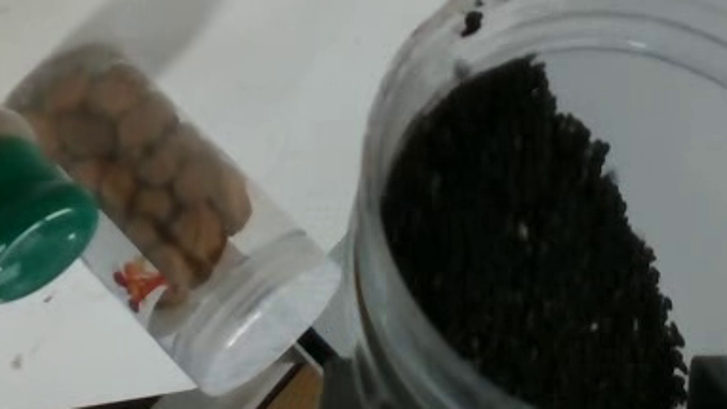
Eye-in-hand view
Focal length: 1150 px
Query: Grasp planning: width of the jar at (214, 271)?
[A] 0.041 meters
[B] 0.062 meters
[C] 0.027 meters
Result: B
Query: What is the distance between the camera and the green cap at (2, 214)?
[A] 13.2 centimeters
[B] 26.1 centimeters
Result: B
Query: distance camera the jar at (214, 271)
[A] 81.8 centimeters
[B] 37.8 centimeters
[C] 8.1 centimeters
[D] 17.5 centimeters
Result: B
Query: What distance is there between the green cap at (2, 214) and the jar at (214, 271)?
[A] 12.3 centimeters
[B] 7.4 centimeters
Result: A
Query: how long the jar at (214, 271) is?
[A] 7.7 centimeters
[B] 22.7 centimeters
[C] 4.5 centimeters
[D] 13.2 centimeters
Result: D
